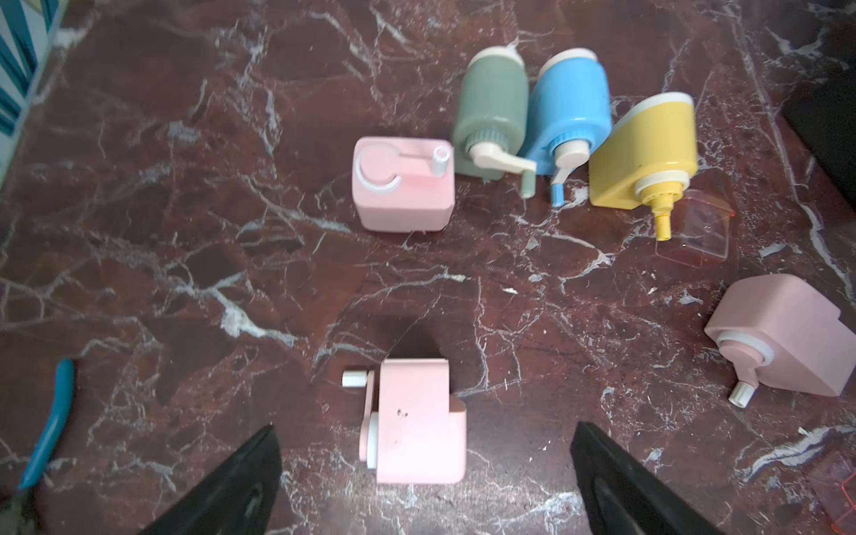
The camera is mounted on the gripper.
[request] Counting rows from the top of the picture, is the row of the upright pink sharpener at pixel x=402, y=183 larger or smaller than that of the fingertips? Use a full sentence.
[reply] The row number is smaller for the upright pink sharpener at pixel x=402, y=183.
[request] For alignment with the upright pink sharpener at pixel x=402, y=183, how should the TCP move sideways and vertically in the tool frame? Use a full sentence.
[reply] In its own frame, the gripper should go toward the upright pink sharpener at pixel x=402, y=183 by 19 mm to the left and 38 mm up.
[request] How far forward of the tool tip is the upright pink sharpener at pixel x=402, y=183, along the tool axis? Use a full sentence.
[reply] The forward offset of the upright pink sharpener at pixel x=402, y=183 from the gripper's fingertips along the approach axis is 164 mm.
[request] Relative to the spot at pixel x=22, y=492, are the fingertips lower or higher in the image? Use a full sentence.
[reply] The fingertips are higher in the image.
